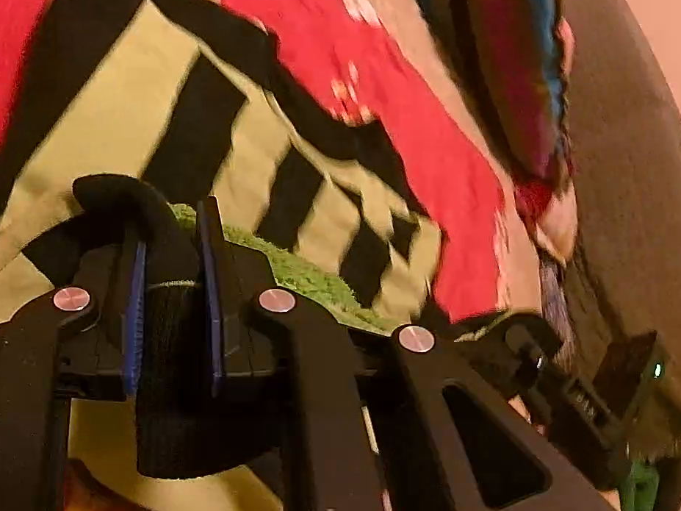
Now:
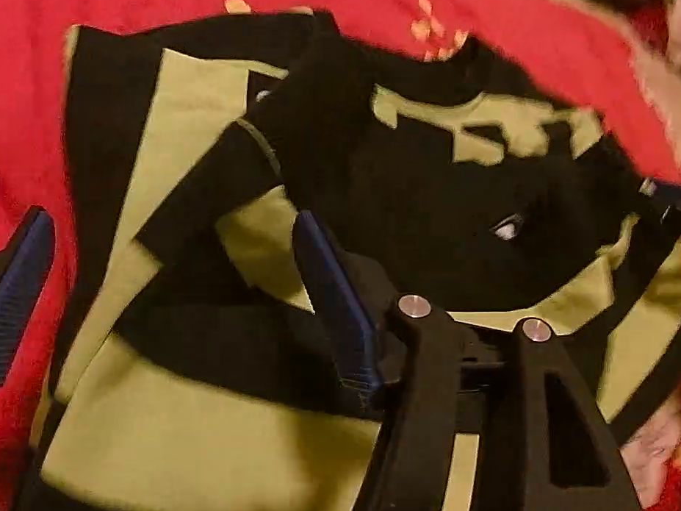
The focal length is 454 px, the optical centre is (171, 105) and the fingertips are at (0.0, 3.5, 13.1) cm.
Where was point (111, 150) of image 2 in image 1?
[75, 56]
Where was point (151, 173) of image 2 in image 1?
[100, 89]
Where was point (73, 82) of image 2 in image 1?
out of view
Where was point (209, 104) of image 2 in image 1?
[161, 59]
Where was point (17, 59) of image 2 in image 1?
out of view
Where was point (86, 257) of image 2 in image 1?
[22, 131]
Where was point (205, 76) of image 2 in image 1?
[166, 35]
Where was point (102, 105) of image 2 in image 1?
[82, 17]
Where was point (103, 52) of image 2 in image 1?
out of view
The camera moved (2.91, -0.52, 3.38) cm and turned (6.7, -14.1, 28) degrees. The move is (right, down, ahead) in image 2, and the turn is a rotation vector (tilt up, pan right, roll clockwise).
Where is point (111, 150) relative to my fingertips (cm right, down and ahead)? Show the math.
Same point in image 1: (75, 56)
Lens distortion: small
Corrected for the turn = (75, 56) rotated by (-6.7, 14.1, -28) degrees = (185, 131)
Shift in x = 185 − 111 = 74 px
Pixels from centre = 185 − 171 = 14 px
Depth = (focal length × move right − pixels from centre × move ahead) / shift = (454 × 2.91 − 14 × 3.38) / 74 = (1321.14 − 47.32) / 74 = 1273.82 / 74 = 17.2 cm
Right of the camera = (x − centre x) × depth / focal length = (111 − 171) × 17.2 / 454 = -2.3 cm
Down from the camera = (y − centre y) × depth / focal length = (150 − 105) × 17.2 / 454 = 1.7 cm
Offset = (right, down, depth) − fingertips = (-2.3, 1.7, 17.2) − (0.0, 3.5, 13.1) = (-2.3, -1.8, 4.1) cm
Would closing now pinch that exact spot? no
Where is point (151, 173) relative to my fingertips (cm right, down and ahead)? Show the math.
Same point in image 1: (100, 89)
Lens distortion: small
Corrected for the turn = (100, 89) rotated by (-6.7, 14.1, -28) degrees = (222, 149)
Shift in x = 222 − 151 = 71 px
Pixels from centre = 222 − 171 = 51 px
Depth = (focal length × move right − pixels from centre × move ahead) / shift = (454 × 2.91 − 51 × 3.38) / 71 = (1321.14 − 172.38) / 71 = 1148.76 / 71 = 16.2 cm
Right of the camera = (x − centre x) × depth / focal length = (151 − 171) × 16.2 / 454 = -0.7 cm
Down from the camera = (y − centre y) × depth / focal length = (173 − 105) × 16.2 / 454 = 2.4 cm
Offset = (right, down, depth) − fingertips = (-0.7, 2.4, 16.2) − (0.0, 3.5, 13.1) = (-0.7, -1.1, 3.1) cm
Would closing now pinch that exact spot? no
